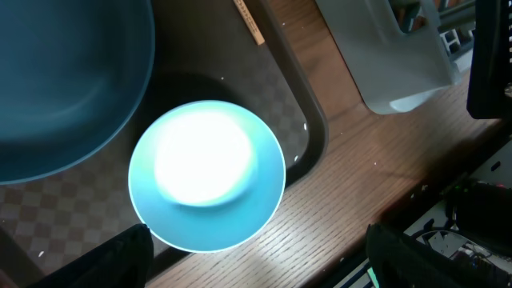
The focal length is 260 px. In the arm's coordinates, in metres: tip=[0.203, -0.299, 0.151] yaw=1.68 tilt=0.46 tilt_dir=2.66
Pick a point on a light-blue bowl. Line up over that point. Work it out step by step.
Light-blue bowl: pixel (209, 228)
Spot straight below the gripper: (213, 168)
Offset right in the picture ≈ -0.005 m
Offset up in the picture ≈ -0.050 m
Picture right, in the arm's axes = (cos(yaw), sin(yaw)) = (cos(1.68), sin(1.68)) = (-0.109, 0.994)
Picture up, in the arm's axes = (-sin(yaw), cos(yaw)) = (-0.994, -0.109)
Move = offset right × picture right + offset up × picture up = -0.005 × (-0.109, 0.994) + (-0.050) × (-0.994, -0.109) = (0.050, 0.000) m
New position = tip + move = (0.203, -0.299) + (0.050, 0.000) = (0.253, -0.299) m
Distance to move = √(0.050² + 0.000²) = 0.050 m
Already lined up (within 0.02 m)? 0.050 ≥ 0.02, so no
